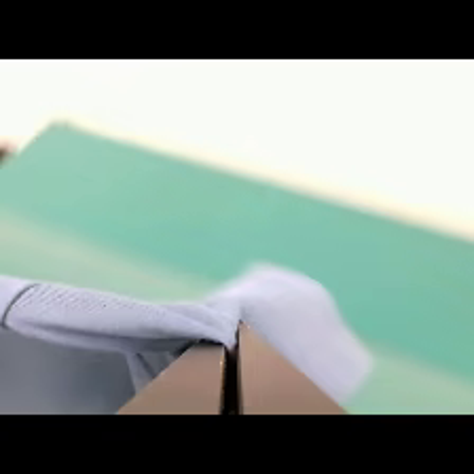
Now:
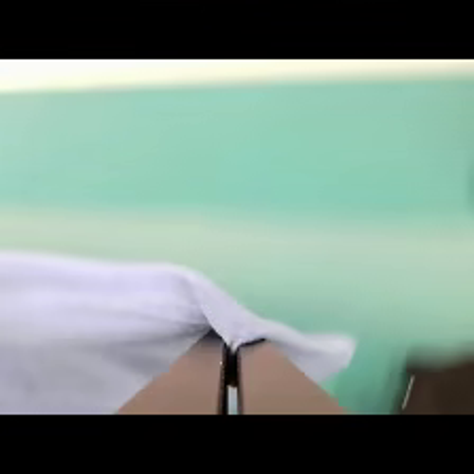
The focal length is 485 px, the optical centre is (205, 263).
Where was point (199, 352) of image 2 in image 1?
on the gripper
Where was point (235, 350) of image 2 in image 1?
on the gripper
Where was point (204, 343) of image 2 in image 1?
on the gripper
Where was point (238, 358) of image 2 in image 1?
on the gripper
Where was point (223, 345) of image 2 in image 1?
on the gripper
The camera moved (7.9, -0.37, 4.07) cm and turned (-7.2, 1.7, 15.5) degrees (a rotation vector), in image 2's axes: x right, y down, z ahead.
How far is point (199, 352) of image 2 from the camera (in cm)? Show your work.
Same point in image 1: it moves with the camera, so can't triangulate
Estimated depth ≈ 14.0 cm
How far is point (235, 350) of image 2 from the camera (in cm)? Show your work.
Same point in image 1: it moves with the camera, so can't triangulate
Estimated depth ≈ 14.9 cm
